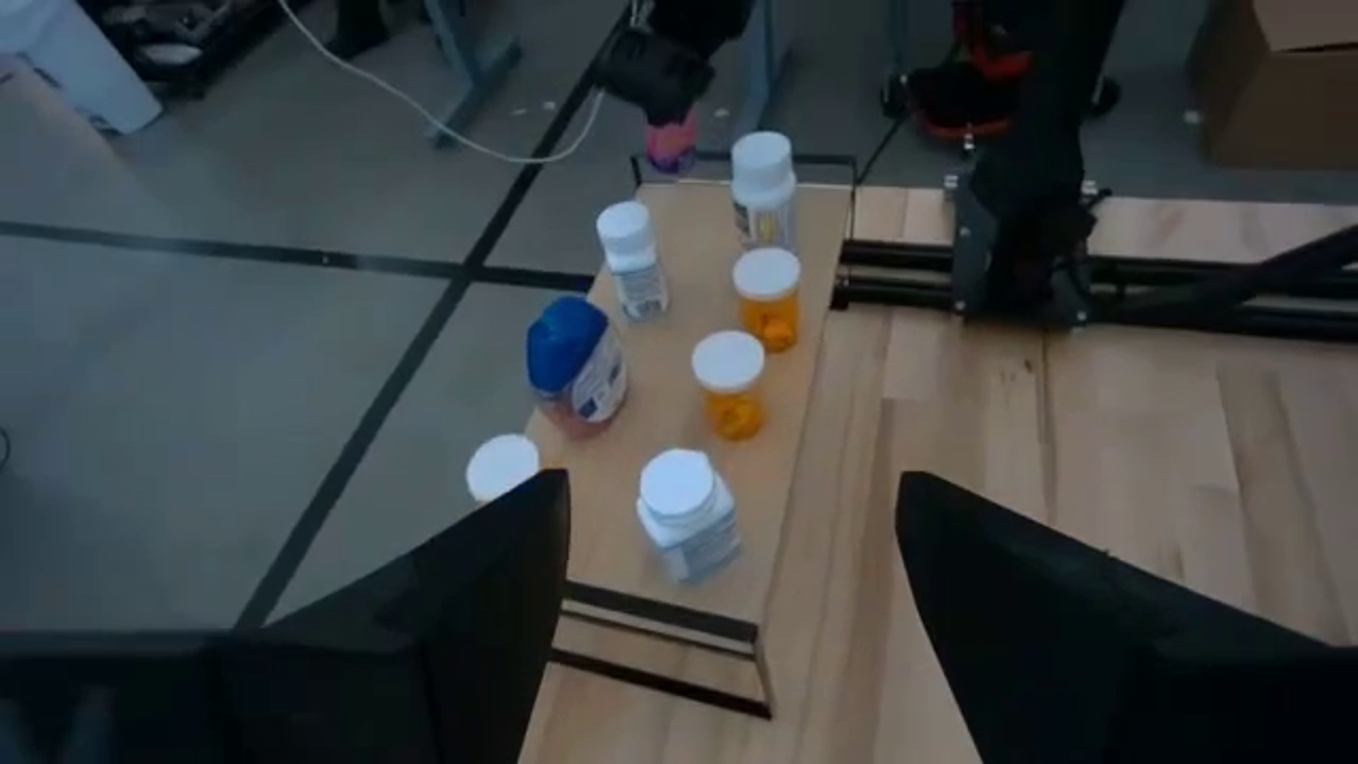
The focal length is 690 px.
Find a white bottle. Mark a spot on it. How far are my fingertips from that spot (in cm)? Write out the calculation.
Where the fingertips would meet: at (747, 508), depth ≈ 11.0 cm
White bottle: at (624, 230), depth ≈ 48.8 cm
Forward = object depth − fingertip depth = 48.8 − 11.0 = 37.8 cm
Right of the fingertips ≈ -5.2 cm
Down from the fingertips ≈ -13.1 cm
Distance = √(forward² + right² + down²) = √(37.8² + (-5.2)² + (-13.1)²) = 40.3 cm
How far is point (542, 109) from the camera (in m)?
2.695
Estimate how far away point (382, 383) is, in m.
1.939
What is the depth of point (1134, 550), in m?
0.523
